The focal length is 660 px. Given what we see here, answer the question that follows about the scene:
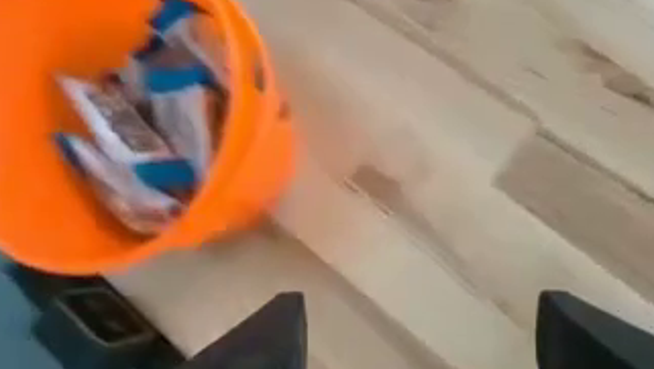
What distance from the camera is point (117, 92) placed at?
1.156 feet

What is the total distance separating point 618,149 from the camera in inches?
12.99

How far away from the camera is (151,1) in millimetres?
340

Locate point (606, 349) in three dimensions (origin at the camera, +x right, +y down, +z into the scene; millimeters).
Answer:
(34, 20, 79)

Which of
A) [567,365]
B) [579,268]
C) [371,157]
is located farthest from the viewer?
[371,157]

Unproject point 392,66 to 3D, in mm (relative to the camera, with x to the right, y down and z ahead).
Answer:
(37, -66, 371)

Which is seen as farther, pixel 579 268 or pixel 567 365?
pixel 579 268

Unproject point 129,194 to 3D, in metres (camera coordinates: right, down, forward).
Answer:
(-0.098, 0.005, 0.337)

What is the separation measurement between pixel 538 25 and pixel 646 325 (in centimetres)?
16.4

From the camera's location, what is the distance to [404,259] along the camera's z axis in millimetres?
356

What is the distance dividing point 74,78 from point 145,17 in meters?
0.051

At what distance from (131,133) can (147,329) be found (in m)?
0.115

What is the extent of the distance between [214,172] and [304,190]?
0.384 ft

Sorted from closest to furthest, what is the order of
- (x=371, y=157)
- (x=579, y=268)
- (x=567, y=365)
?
(x=567, y=365) → (x=579, y=268) → (x=371, y=157)

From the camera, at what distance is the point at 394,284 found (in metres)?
0.356

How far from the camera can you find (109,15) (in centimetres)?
34.7

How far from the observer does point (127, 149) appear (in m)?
0.334

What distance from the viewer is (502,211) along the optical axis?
34.3 cm

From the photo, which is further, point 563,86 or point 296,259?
point 296,259

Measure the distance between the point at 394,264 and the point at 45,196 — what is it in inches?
7.13

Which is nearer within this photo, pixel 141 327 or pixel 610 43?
pixel 610 43

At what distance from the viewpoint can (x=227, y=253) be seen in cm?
38.6

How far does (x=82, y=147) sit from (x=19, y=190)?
0.040m
